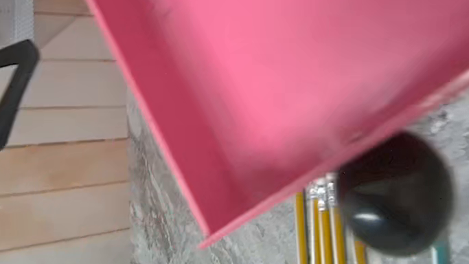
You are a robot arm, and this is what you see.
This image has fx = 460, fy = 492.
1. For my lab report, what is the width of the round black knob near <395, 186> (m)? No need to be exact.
It's about 0.03 m across.
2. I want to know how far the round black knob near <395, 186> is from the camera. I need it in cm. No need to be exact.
It's about 11 cm away.
